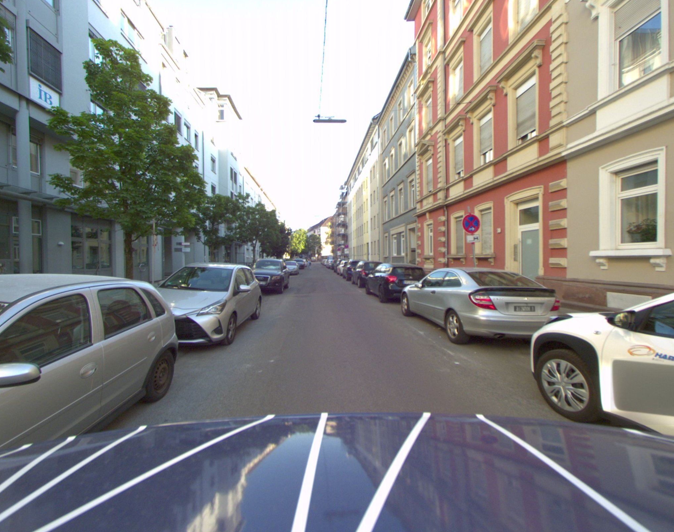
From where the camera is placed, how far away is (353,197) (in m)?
51.4

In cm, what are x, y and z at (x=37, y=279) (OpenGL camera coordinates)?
(-1099, -48, -1066)

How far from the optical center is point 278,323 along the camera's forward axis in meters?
8.03

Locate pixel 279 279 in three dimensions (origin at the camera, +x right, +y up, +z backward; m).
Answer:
(-2.69, -0.63, -13.89)

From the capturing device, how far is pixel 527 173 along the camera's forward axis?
946cm

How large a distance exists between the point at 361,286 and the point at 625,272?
1088 centimetres

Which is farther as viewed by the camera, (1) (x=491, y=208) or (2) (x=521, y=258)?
(1) (x=491, y=208)

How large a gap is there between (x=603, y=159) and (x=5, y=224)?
768 inches

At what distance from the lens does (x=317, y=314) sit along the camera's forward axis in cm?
911

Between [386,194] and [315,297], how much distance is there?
1750cm

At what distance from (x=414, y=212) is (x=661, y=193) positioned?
572 inches

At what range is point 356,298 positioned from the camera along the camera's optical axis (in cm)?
1279

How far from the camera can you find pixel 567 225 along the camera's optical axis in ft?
27.3

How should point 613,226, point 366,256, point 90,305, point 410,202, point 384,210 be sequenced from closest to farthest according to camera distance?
point 90,305, point 613,226, point 410,202, point 384,210, point 366,256

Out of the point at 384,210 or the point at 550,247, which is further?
the point at 384,210

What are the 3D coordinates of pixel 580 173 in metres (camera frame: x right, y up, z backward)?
(6.18, 2.36, -7.93)

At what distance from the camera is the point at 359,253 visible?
150 feet

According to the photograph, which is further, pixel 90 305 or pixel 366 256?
pixel 366 256

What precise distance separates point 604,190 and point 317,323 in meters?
7.52

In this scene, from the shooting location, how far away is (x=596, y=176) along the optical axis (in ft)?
24.5

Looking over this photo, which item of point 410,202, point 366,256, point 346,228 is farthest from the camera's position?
point 346,228

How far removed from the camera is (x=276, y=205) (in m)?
75.6

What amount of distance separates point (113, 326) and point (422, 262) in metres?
17.7
